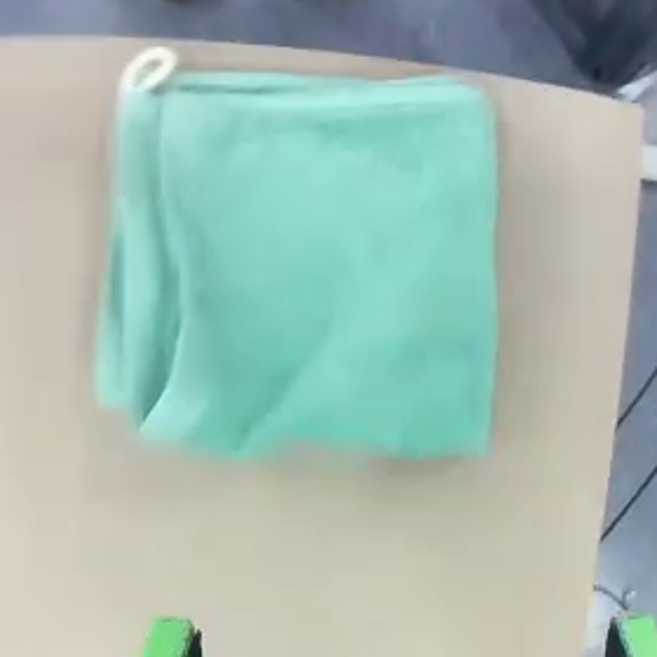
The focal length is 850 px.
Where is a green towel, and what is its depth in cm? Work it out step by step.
Position in the image: (303, 259)
Edges: (109, 258), (496, 271)
Span in pixels = √((496 − 109)² + (271 − 258)²) = 387 px
Real span ≈ 17.6 cm
Depth = focal length × real span / span in pixels = 850 × 17.6 / 387 = 38.7 cm
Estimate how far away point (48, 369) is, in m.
0.395
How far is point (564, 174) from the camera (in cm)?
40.1
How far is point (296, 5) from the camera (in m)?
1.251
